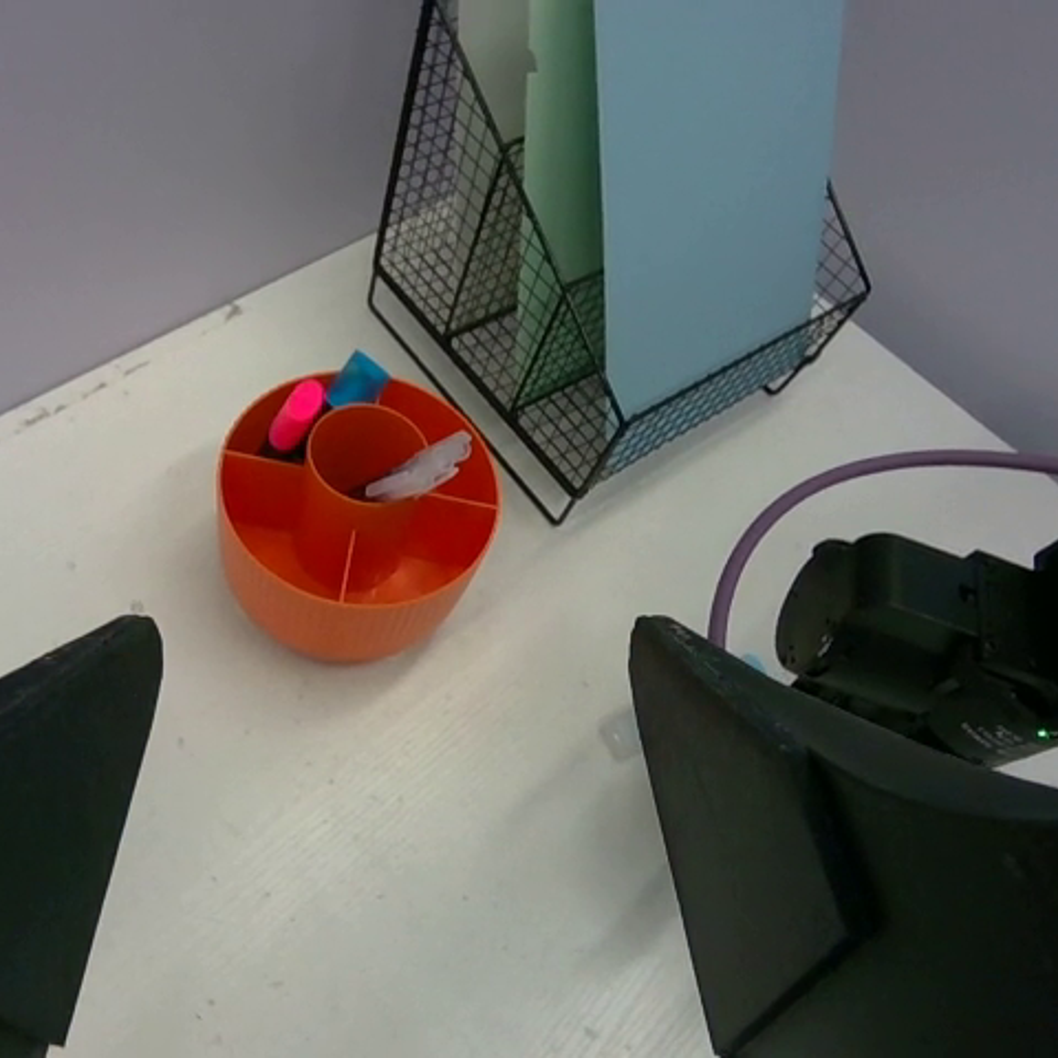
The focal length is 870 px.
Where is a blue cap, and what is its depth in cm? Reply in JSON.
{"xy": [362, 380], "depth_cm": 46.9}
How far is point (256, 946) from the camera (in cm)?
41.4
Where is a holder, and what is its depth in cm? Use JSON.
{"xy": [378, 552], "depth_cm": 45.6}
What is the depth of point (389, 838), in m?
0.45
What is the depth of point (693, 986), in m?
0.45
